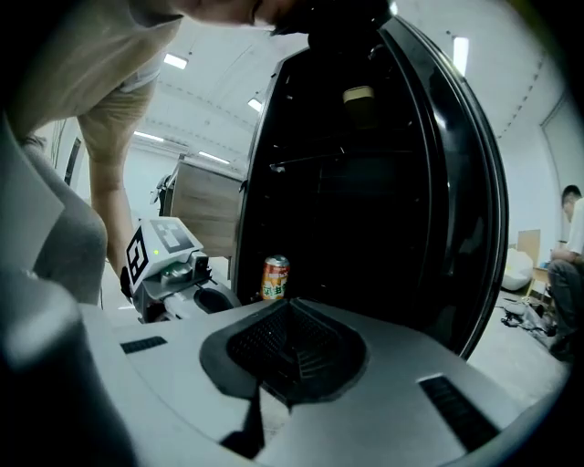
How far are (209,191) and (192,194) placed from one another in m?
0.119

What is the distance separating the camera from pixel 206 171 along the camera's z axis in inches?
30.40

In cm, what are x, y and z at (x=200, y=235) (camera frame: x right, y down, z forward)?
(-59.7, 3.2, 79.7)

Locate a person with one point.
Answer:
(571,245)

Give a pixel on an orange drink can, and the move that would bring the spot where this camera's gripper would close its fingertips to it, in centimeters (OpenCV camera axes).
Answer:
(275, 277), offset (-3.4, 6.0, 21.3)

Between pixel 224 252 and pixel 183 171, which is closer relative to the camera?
pixel 183 171

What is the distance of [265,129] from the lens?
1.040 ft

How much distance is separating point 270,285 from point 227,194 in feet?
2.745

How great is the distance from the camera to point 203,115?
8.066 feet

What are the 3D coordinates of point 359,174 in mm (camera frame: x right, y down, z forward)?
(241, -202, 446)

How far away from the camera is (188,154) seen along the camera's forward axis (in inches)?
152.97

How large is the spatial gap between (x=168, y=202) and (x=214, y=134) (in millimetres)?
3639

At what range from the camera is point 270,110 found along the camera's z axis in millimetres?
319

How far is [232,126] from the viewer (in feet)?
9.916

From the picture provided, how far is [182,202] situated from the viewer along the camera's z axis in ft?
2.231

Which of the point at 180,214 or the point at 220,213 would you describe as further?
the point at 220,213

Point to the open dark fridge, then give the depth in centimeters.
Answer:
(365, 181), 43.1 centimeters

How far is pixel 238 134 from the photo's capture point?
3.415 meters

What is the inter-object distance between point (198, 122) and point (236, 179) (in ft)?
12.283

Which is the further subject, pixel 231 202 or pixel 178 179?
pixel 231 202
